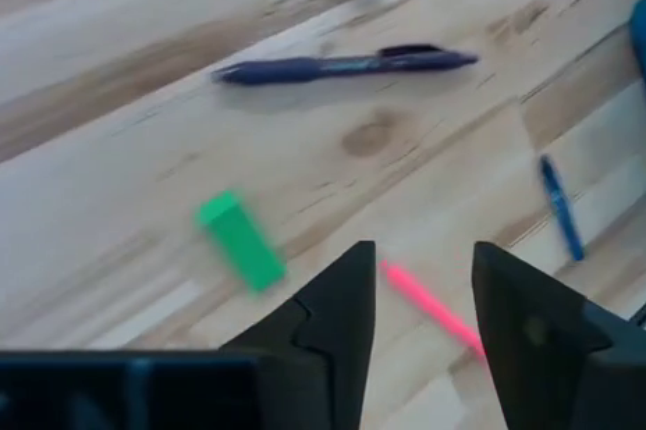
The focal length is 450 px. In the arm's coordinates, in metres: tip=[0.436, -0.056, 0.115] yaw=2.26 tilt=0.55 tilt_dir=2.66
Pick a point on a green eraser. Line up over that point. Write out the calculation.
Green eraser: at (242, 241)
Going straight down, the gripper lands at: (282, 194)
Gap right in the image ≈ -0.021 m
Gap up in the image ≈ -0.019 m
Image right, in the arm's axes = (cos(yaw), sin(yaw)) = (cos(2.26), sin(2.26)) = (-0.636, 0.772)
Image up, in the arm's axes = (-sin(yaw), cos(yaw)) = (-0.772, -0.636)
Move = gap right × image right + gap up × image up = -0.021 × (-0.636, 0.772) + (-0.019) × (-0.772, -0.636) = (0.028, -0.004) m
New position = tip + move = (0.436, -0.056) + (0.028, -0.004) = (0.464, -0.060) m
Length of the move = √(0.028² + (-0.004)²) = 0.028 m
Lined up before moving (within 0.02 m)? 0.028 ≥ 0.02, so no
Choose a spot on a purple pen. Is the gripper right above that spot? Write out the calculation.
Purple pen: at (345, 67)
Going straight down, the gripper lands at: (282, 194)
Gap right in the image ≈ 0.032 m
Gap up in the image ≈ 0.062 m
Image right, in the arm's axes = (cos(yaw), sin(yaw)) = (cos(2.26), sin(2.26)) = (-0.636, 0.772)
Image up, in the arm's axes = (-sin(yaw), cos(yaw)) = (-0.772, -0.636)
Move = gap right × image right + gap up × image up = 0.032 × (-0.636, 0.772) + 0.062 × (-0.772, -0.636) = (-0.068, -0.015) m
New position = tip + move = (0.436, -0.056) + (-0.068, -0.015) = (0.368, -0.071) m
Length of the move = √((-0.068)² + (-0.015)²) = 0.070 m
Lined up (within 0.02 m)? 0.070 ≥ 0.02, so no
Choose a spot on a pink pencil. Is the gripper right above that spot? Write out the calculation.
Pink pencil: at (432, 306)
Going straight down, the gripper lands at: (282, 194)
Gap right in the image ≈ 0.087 m
Gap up in the image ≈ -0.075 m
Image right, in the arm's axes = (cos(yaw), sin(yaw)) = (cos(2.26), sin(2.26)) = (-0.636, 0.772)
Image up, in the arm's axes = (-sin(yaw), cos(yaw)) = (-0.772, -0.636)
Move = gap right × image right + gap up × image up = 0.087 × (-0.636, 0.772) + (-0.075) × (-0.772, -0.636) = (0.003, 0.115) m
New position = tip + move = (0.436, -0.056) + (0.003, 0.115) = (0.439, 0.059) m
Length of the move = √(0.003² + 0.115²) = 0.115 m
Lined up (within 0.02 m)? 0.115 ≥ 0.02, so no
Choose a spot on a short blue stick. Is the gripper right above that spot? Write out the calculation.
Short blue stick: at (563, 208)
Going straight down, the gripper lands at: (282, 194)
Gap right in the image ≈ 0.195 m
Gap up in the image ≈ -0.025 m
Image right, in the arm's axes = (cos(yaw), sin(yaw)) = (cos(2.26), sin(2.26)) = (-0.636, 0.772)
Image up, in the arm's axes = (-sin(yaw), cos(yaw)) = (-0.772, -0.636)
Move = gap right × image right + gap up × image up = 0.195 × (-0.636, 0.772) + (-0.025) × (-0.772, -0.636) = (-0.105, 0.166) m
New position = tip + move = (0.436, -0.056) + (-0.105, 0.166) = (0.331, 0.110) m
Length of the move = √((-0.105)² + 0.166²) = 0.196 m
Lined up (within 0.02 m)? 0.196 ≥ 0.02, so no
